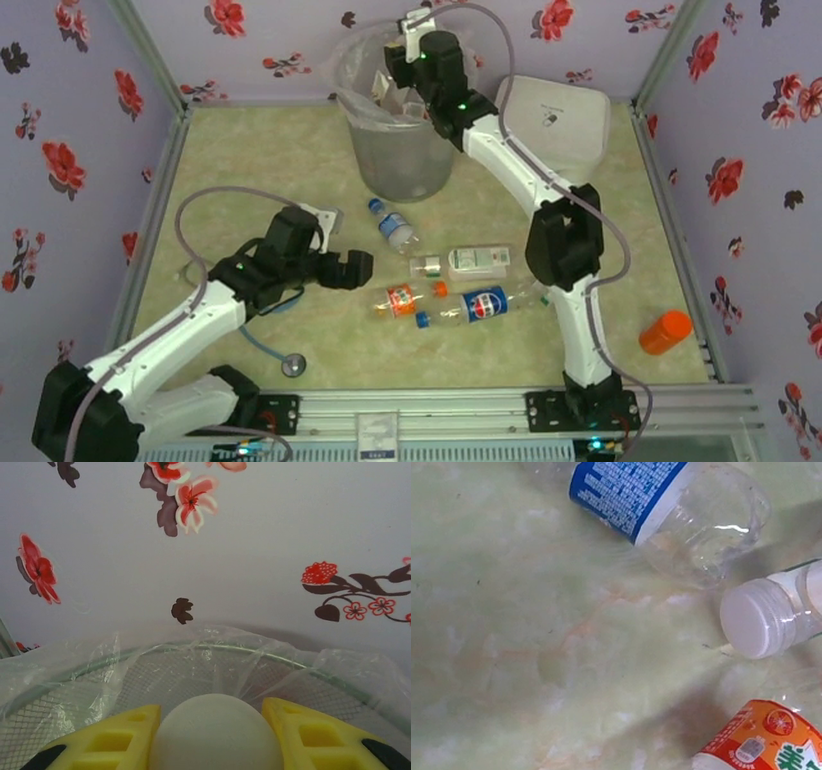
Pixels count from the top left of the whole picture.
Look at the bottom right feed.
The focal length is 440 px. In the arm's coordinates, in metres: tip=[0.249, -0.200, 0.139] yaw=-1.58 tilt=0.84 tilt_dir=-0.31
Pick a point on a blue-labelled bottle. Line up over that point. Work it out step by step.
Blue-labelled bottle: pixel (634, 469)
Going straight down, the gripper lands at: (539, 754)
Gap right in the image ~ 0.026 m
Gap up in the image ~ 0.123 m
Image right, in the arm's axes = (cos(yaw), sin(yaw)) = (cos(-1.58), sin(-1.58)) = (-0.009, -1.000)
Image up, in the arm's axes = (-sin(yaw), cos(yaw)) = (1.000, -0.009)
Move = gap right * image right + gap up * image up = 0.026 * (-0.009, -1.000) + 0.123 * (1.000, -0.009) = (0.123, -0.027) m
Target = tip + move = (0.249, -0.200) + (0.123, -0.027) = (0.372, -0.227) m
Length of the move = sqrt(0.123**2 + (-0.027)**2) = 0.126 m
Lined up before the move (within 0.02 m)? 0.126 >= 0.02, so no
